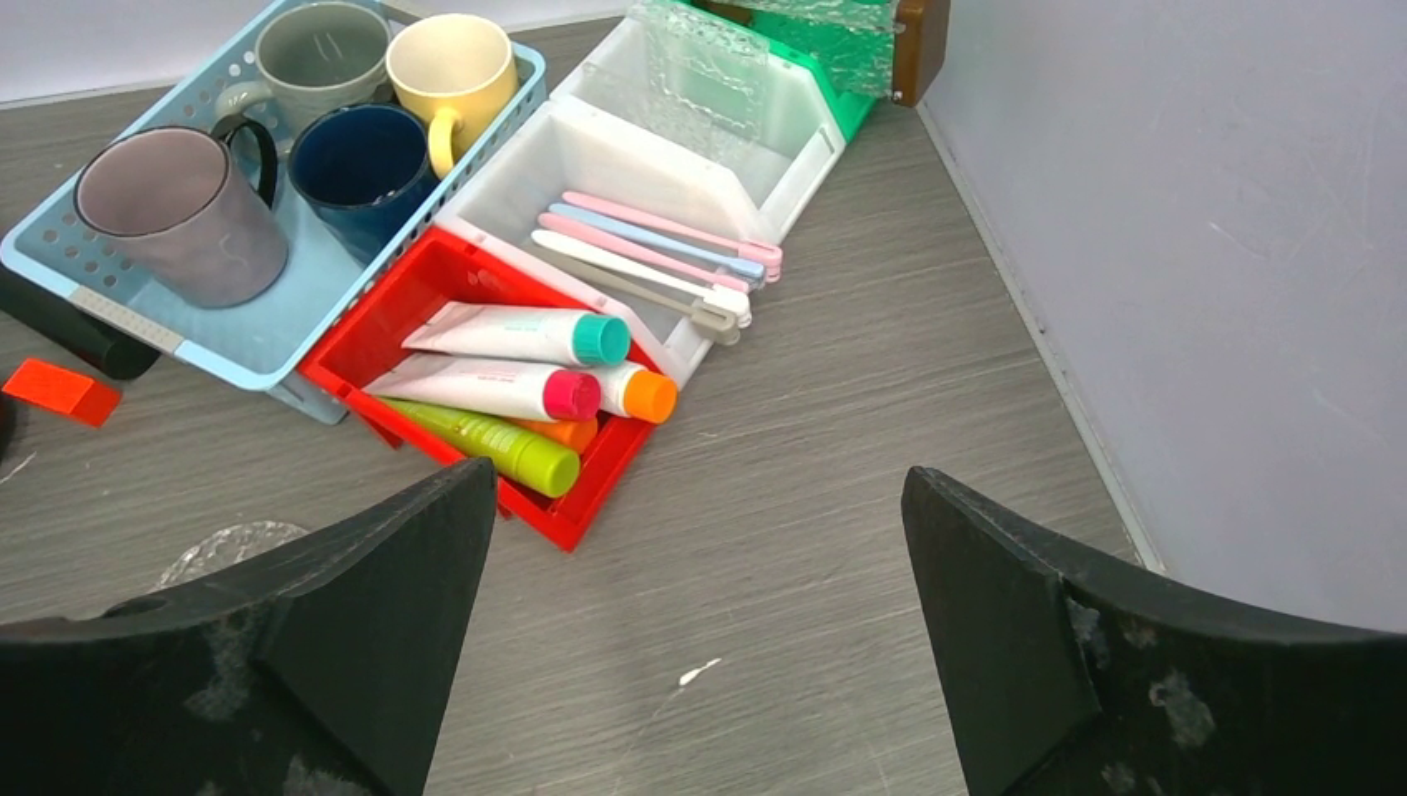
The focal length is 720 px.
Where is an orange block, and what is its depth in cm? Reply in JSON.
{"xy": [45, 385], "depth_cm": 44.6}
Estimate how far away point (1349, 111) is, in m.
0.312
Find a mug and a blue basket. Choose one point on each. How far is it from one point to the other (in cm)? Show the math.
Mug: pixel (163, 194), depth ~ 46.3 cm
Blue basket: pixel (246, 344), depth ~ 48.6 cm
Offset across the image ~ 10.4 cm
Depth offset = 48.6 - 46.3 = 2.3 cm
Distance = sqrt(offset across the image**2 + depth offset**2) = sqrt(10.4**2 + 2.3**2) = 10.7 cm
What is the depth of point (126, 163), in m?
0.449
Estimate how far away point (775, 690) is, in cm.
40.7
